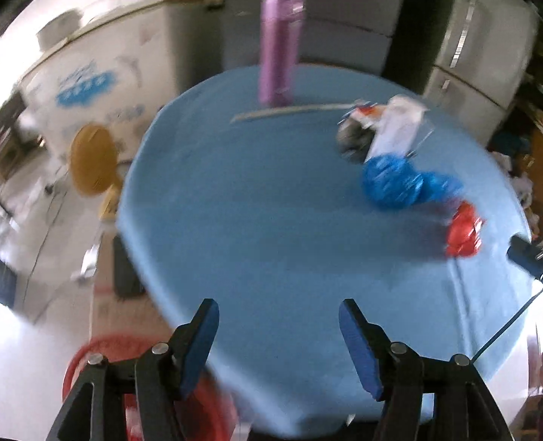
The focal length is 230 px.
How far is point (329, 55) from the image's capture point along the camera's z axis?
65.7 cm

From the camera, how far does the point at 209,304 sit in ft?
0.333

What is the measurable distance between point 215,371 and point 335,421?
11.3 centimetres

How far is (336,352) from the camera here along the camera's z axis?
0.536 feet

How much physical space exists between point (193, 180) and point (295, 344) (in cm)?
21.3

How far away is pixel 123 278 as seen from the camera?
0.365 metres

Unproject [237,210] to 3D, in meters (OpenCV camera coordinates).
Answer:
(-0.036, -0.011, 0.244)

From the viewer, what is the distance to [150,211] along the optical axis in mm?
238

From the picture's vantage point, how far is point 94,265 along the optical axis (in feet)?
1.958

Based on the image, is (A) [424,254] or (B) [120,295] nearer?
(A) [424,254]

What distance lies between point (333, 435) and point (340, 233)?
20.0 centimetres

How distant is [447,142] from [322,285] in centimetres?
49.0

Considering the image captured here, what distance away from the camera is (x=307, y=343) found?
0.550ft

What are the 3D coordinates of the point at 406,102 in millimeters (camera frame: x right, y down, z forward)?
(162, -150, 224)

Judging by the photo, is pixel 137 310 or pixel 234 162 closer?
pixel 234 162

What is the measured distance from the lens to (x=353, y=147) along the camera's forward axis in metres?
0.307

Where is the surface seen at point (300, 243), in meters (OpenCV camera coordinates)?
(0.029, 0.022, 0.225)

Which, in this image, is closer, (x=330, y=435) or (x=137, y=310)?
(x=330, y=435)

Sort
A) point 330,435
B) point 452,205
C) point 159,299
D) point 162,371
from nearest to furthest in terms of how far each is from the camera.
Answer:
point 162,371 → point 330,435 → point 159,299 → point 452,205

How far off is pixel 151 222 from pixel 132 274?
0.705 feet

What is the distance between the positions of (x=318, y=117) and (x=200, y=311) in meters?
0.378

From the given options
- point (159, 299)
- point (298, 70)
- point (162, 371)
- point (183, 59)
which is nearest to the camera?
point (162, 371)

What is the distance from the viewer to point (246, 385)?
0.151 metres
